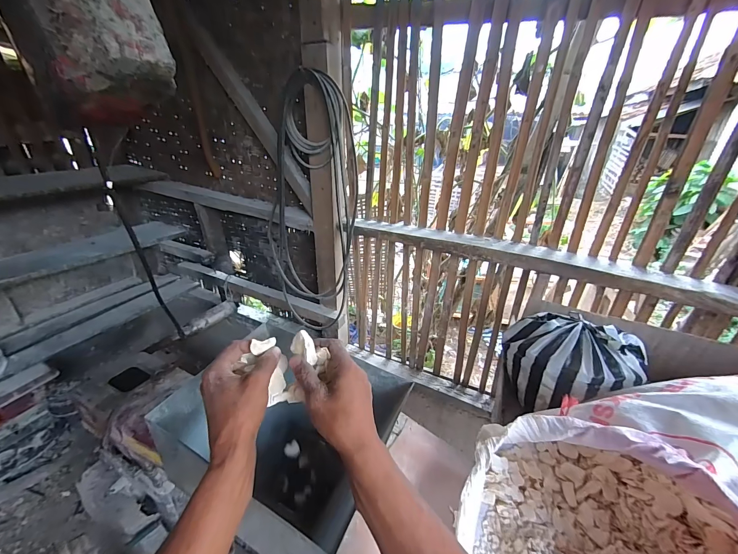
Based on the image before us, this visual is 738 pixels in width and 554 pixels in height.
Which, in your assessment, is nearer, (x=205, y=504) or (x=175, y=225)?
(x=205, y=504)

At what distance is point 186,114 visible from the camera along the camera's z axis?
1.232 metres

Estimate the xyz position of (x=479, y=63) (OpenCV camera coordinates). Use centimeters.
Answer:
(27.7, -53.6, 79.0)

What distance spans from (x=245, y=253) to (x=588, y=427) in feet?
4.610

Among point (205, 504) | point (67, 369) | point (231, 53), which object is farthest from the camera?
point (67, 369)

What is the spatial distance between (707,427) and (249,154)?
1.406 metres

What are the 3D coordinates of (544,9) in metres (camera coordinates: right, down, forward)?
(0.385, -0.585, 0.689)

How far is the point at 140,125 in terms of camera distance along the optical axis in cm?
139.2

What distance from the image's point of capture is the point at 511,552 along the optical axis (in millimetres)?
480

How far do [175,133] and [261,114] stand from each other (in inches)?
20.24

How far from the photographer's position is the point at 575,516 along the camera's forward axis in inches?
20.89

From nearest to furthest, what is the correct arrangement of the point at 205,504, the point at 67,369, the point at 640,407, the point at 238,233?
the point at 205,504 → the point at 640,407 → the point at 238,233 → the point at 67,369

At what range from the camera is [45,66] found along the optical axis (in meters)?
0.441

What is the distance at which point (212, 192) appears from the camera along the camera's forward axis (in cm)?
133.2

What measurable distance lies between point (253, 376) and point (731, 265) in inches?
41.86

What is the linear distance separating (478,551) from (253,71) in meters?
1.344

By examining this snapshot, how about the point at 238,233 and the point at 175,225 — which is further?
the point at 175,225

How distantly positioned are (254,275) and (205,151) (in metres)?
0.565

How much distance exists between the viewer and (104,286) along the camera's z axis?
1.771 m

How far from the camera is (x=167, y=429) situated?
401 millimetres

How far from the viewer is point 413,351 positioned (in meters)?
1.317

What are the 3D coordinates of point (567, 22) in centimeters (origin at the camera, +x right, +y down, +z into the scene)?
(43.0, -55.2, 68.3)

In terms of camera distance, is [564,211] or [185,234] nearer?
[564,211]
